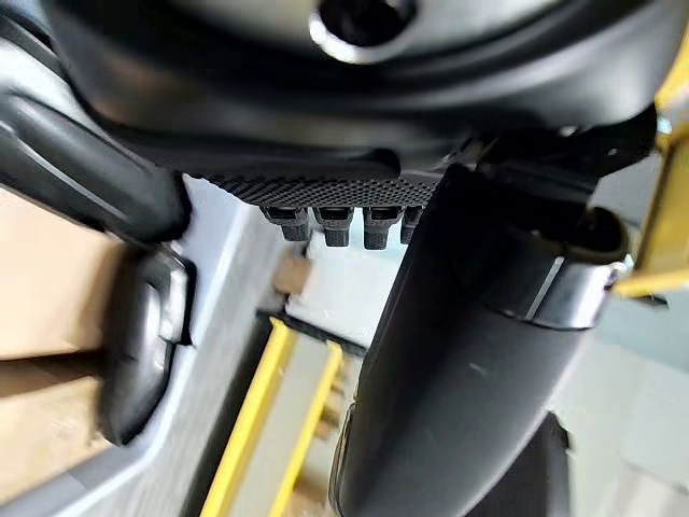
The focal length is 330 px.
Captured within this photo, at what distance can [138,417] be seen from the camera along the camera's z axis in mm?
495

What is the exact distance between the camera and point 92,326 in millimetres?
465

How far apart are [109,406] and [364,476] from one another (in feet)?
1.782

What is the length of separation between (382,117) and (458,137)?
0.043 ft

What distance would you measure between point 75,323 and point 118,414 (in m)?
0.143

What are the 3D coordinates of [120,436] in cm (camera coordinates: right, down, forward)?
(-35.5, 24.4, 47.9)

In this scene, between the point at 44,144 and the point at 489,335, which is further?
the point at 44,144

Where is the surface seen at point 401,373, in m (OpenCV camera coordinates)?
(0.008, 0.021, 0.066)

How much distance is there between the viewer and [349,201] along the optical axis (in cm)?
10.2

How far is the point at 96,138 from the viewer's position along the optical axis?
363 mm

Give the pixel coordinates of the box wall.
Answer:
(233, 279)

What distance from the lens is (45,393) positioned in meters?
0.382

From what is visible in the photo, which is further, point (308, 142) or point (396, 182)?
point (396, 182)

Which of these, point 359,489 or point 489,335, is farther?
point 359,489

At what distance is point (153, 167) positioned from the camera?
17.25 inches

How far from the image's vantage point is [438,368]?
2.45 inches

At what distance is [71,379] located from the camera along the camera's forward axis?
42.0 cm

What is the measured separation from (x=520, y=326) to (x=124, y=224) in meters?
0.527
